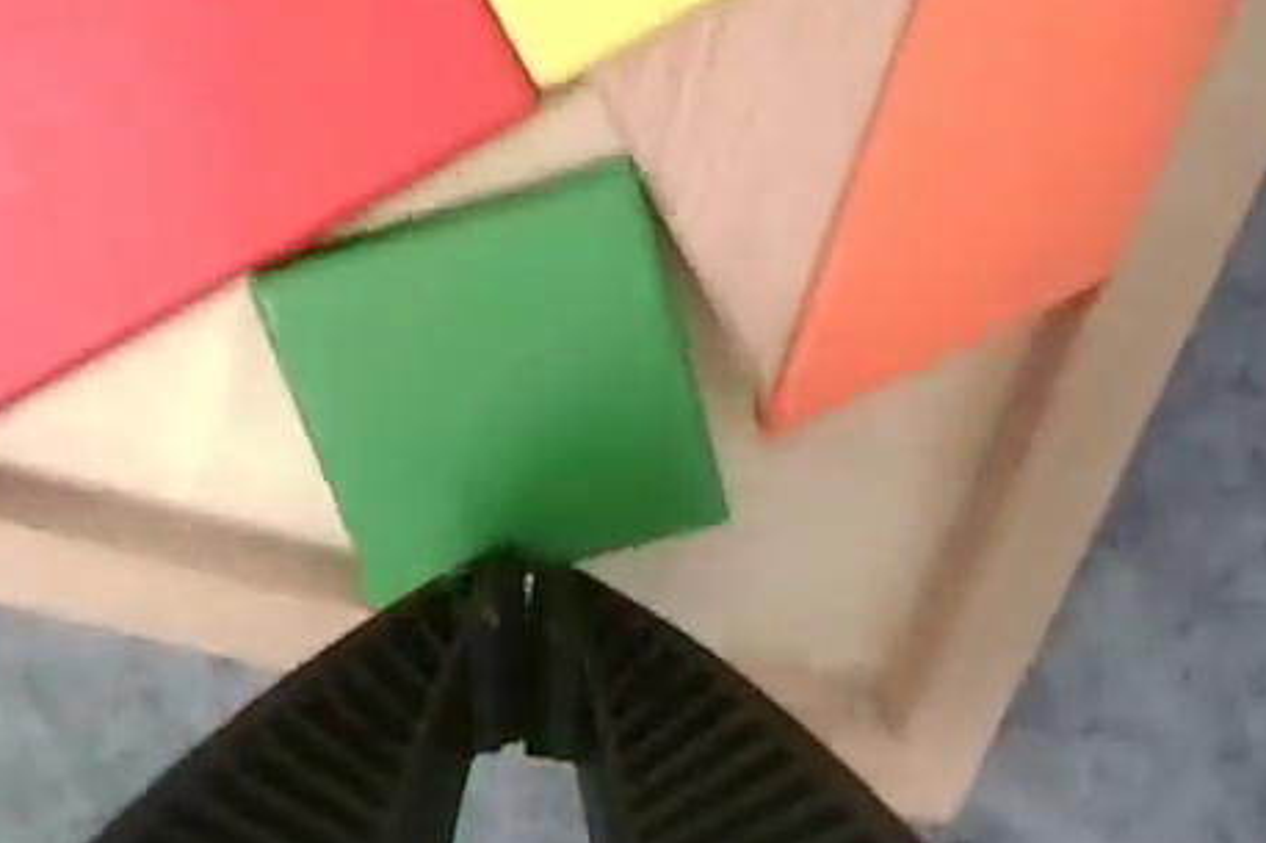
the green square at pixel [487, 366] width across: 3.6cm
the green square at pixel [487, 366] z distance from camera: 11.5cm
